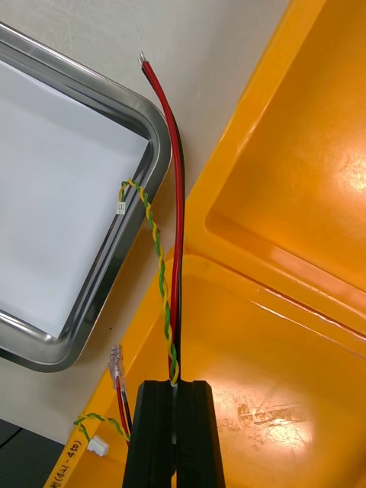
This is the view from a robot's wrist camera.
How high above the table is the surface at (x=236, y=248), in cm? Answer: 6.5
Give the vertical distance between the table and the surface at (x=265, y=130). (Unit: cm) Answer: 0.0
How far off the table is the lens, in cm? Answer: 25.9
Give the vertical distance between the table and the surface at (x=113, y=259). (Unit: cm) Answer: 2.7
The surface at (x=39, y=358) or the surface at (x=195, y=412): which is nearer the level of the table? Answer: surface at (x=39, y=358)
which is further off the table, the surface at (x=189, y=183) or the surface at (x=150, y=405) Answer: surface at (x=150, y=405)
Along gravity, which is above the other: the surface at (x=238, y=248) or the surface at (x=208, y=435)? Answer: surface at (x=208, y=435)
